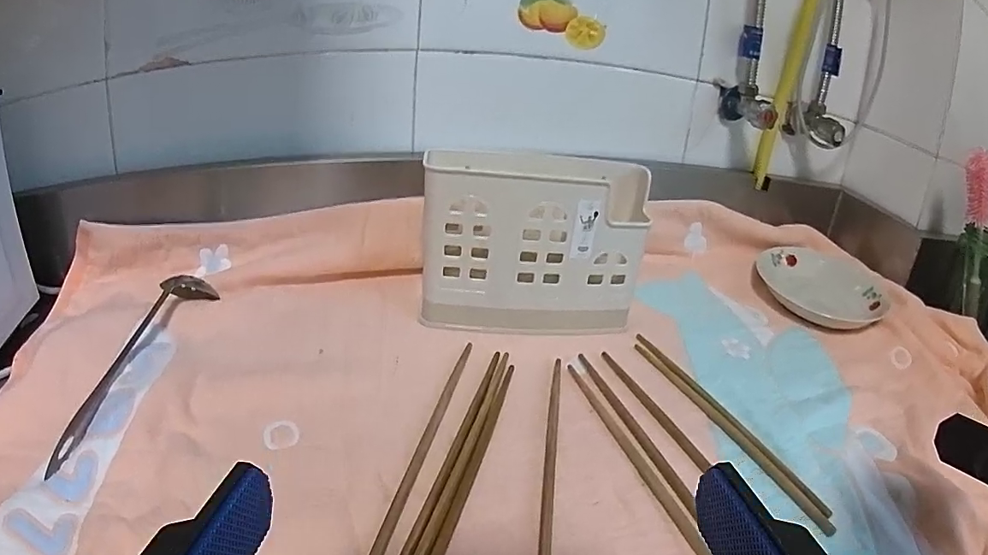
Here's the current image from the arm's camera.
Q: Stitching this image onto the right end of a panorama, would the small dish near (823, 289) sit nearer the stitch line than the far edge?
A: no
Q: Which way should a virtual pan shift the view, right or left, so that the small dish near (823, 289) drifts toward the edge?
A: left
